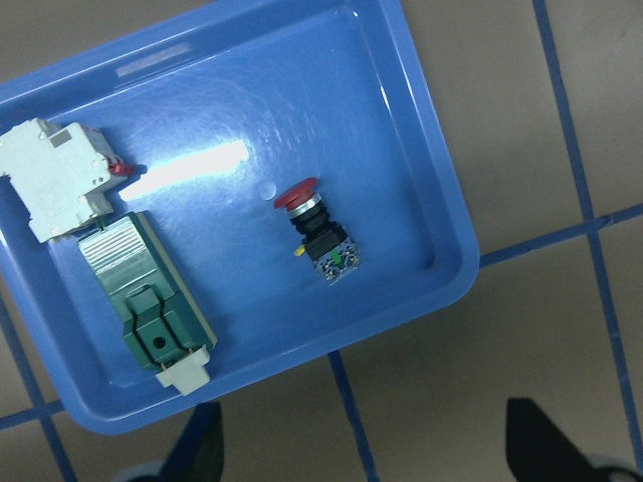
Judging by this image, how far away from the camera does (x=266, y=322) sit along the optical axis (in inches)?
15.01

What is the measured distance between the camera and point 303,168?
36.7 cm

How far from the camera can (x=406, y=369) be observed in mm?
397

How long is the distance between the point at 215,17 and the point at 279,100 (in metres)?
0.072

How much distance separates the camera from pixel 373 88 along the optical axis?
14.27 inches

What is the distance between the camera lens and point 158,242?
0.359 meters

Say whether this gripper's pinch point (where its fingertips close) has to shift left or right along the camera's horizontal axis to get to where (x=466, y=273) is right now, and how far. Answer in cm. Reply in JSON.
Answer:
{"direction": "right", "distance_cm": 9.8}

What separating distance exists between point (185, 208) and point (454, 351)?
0.253 meters

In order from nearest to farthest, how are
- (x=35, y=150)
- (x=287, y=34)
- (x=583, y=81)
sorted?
(x=35, y=150)
(x=287, y=34)
(x=583, y=81)

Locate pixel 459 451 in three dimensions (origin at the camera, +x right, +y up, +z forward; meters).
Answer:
(0.120, -0.185, 0.412)

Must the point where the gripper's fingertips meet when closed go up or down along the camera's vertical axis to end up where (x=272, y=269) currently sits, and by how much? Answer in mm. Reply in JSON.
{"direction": "up", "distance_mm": 36}

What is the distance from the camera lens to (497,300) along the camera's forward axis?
39.5 centimetres

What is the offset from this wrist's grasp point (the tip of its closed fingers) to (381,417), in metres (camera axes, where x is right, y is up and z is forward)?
(0.037, -0.093, 0.241)

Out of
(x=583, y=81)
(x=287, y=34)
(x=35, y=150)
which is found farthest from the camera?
(x=583, y=81)

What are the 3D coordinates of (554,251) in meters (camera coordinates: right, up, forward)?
(0.194, -0.007, 0.393)

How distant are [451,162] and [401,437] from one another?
9.40 inches

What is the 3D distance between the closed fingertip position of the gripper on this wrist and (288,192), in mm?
211

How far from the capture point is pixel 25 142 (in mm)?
312

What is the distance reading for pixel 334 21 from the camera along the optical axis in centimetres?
35.3

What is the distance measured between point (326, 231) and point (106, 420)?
8.59 inches

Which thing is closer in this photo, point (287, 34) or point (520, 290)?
point (287, 34)

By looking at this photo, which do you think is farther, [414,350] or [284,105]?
[414,350]

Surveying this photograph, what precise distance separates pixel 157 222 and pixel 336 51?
0.627 feet

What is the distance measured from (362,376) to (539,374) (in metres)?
0.156

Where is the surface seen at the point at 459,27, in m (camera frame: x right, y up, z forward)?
(0.105, 0.168, 0.362)

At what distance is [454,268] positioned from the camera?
0.367 meters

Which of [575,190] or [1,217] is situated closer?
[1,217]
